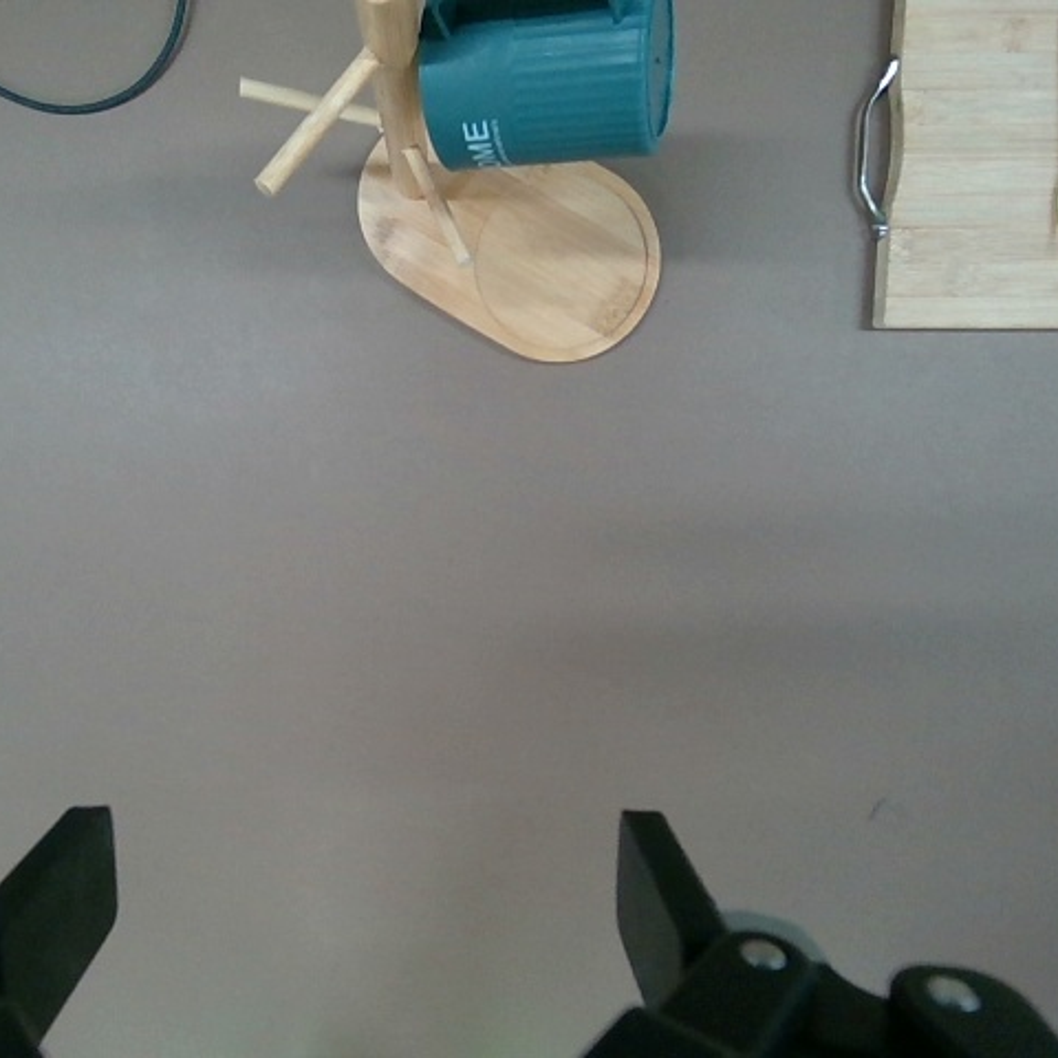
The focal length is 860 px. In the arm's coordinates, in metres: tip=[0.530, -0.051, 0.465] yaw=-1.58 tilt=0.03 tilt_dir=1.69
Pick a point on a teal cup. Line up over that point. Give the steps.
Teal cup: at (532, 82)
Spot straight below the gripper: (425, 564)
Offset right in the picture ≈ 0.056 m
Offset up in the picture ≈ 0.233 m
Picture right, in the arm's axes = (cos(yaw), sin(yaw)) = (cos(-1.58), sin(-1.58)) = (-0.009, -1.000)
Picture up, in the arm's axes = (-sin(yaw), cos(yaw)) = (1.000, -0.009)
Move = offset right × picture right + offset up × picture up = 0.056 × (-0.009, -1.000) + 0.233 × (1.000, -0.009) = (0.232, -0.058) m
Target = tip + move = (0.530, -0.051) + (0.232, -0.058) = (0.762, -0.109) m
Length of the move = √(0.232² + (-0.058)²) = 0.239 m
Lined up before the move (within 0.02 m)? 0.239 ≥ 0.02, so no
